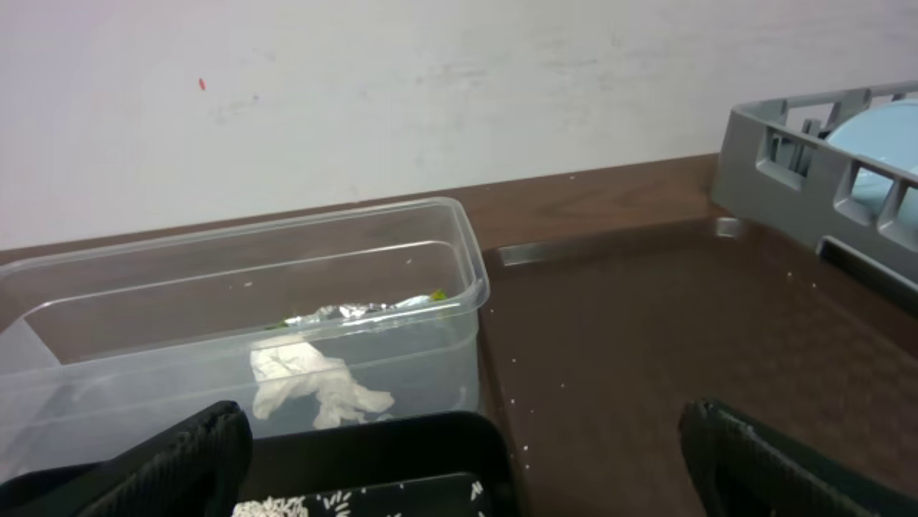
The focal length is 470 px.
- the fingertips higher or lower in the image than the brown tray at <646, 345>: Lower.
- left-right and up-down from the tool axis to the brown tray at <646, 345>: 13.4 centimeters right, then 13.3 centimeters down.
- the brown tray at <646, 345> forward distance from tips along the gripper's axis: 20.8 centimeters.
